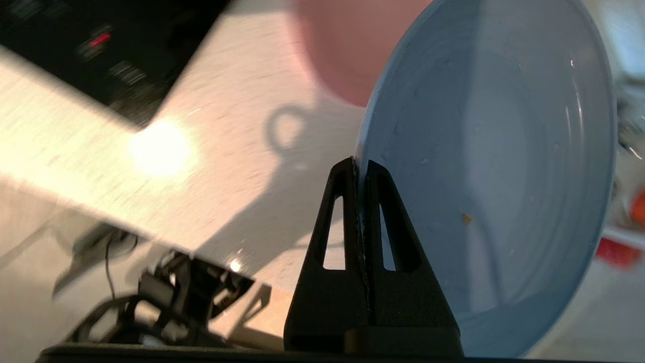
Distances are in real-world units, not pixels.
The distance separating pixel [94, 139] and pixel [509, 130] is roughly 0.356 m.
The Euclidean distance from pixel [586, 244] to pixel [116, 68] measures 0.393 m.
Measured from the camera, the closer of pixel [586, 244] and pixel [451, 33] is pixel [451, 33].
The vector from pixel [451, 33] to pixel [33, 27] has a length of 0.325 m.
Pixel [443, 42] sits 0.155 m from the camera.
